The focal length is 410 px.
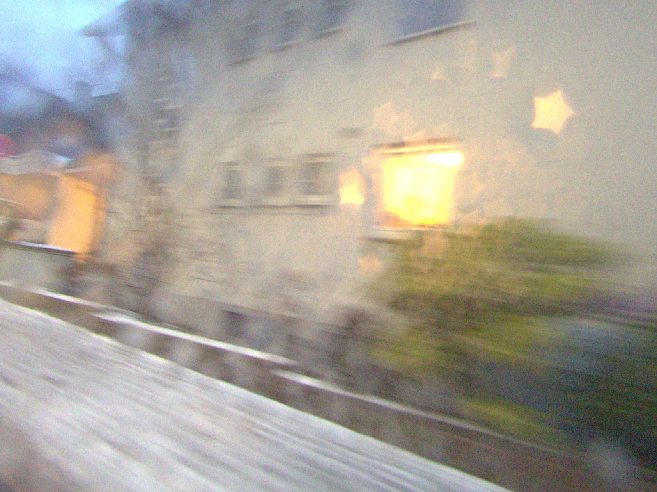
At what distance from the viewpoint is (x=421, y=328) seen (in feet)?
11.5

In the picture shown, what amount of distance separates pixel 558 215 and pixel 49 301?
7.15 meters

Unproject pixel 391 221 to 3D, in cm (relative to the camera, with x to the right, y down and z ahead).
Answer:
(89, -33, 576)

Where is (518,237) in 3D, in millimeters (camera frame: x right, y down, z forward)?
(1500, -65, 3236)

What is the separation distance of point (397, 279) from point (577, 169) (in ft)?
8.70

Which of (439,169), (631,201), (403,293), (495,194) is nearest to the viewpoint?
(403,293)

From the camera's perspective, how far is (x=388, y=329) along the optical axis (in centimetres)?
544

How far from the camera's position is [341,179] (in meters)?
6.19

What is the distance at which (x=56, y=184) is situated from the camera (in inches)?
482

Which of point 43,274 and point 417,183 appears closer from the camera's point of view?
point 417,183

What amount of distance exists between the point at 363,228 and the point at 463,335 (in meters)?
2.39

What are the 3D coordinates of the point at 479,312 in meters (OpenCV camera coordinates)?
(1.28, 0.55, 3.47)

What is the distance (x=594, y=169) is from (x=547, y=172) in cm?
44

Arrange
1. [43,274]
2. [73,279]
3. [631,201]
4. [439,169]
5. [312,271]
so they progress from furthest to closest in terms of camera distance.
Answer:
[43,274], [73,279], [312,271], [439,169], [631,201]

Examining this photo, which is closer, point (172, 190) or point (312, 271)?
point (312, 271)

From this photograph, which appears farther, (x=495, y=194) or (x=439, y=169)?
(x=439, y=169)

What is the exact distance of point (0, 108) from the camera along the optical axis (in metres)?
13.4

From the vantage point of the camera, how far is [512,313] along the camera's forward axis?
11.3 feet

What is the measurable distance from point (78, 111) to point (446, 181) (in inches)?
209

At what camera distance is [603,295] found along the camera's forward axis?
2830 millimetres

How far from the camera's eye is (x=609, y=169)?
431 centimetres

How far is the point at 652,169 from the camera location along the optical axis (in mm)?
4104

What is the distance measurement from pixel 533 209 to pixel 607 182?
2.38ft
